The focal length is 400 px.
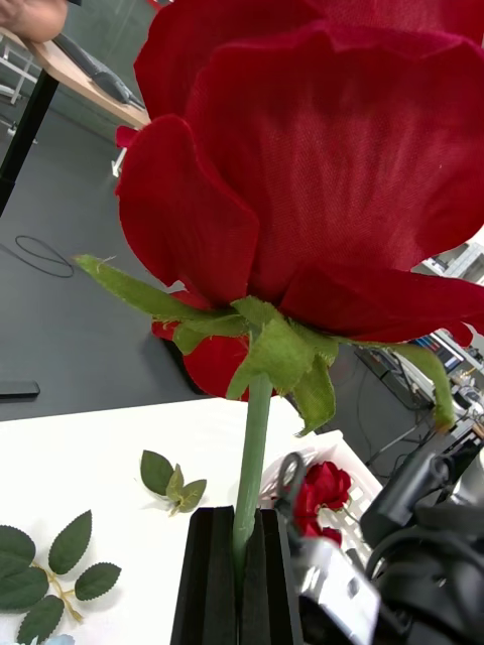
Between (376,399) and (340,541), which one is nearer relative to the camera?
(340,541)

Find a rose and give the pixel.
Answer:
(304, 172)

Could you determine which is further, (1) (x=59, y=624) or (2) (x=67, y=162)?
(2) (x=67, y=162)

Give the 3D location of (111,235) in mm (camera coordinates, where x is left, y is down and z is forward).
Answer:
(1038, -710, 3193)

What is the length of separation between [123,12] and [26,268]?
15.352 ft

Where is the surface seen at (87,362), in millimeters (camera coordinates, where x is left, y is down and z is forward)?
(708, 184, 1831)

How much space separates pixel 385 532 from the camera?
0.255 m

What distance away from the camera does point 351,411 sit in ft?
11.074

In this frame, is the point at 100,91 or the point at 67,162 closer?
the point at 100,91

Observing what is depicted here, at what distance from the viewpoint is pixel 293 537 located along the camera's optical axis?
0.549 ft

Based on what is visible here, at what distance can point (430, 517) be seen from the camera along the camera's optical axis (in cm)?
23.2

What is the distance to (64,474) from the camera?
0.478 meters

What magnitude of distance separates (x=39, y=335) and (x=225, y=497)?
1.471m

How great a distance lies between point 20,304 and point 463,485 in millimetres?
1997

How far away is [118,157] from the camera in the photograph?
5.458 m

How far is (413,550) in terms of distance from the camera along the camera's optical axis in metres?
0.220

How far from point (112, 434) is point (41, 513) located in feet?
0.516

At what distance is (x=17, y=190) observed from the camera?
9.140 ft
